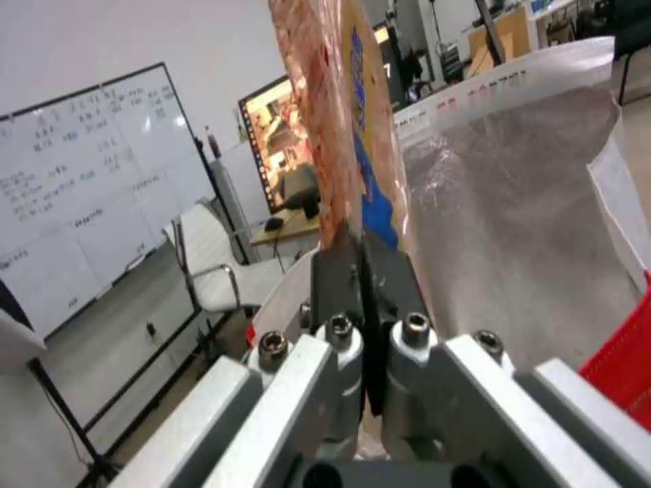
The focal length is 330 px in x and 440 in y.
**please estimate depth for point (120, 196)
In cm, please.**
It's 245cm away.

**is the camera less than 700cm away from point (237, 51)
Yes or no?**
Yes.

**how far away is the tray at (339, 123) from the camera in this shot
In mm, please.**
The tray at (339, 123) sits about 141mm away.

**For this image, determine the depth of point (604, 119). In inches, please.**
About 10in from the camera.

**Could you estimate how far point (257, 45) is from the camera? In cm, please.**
The camera is 368cm from point (257, 45).

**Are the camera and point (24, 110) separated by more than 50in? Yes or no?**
Yes.

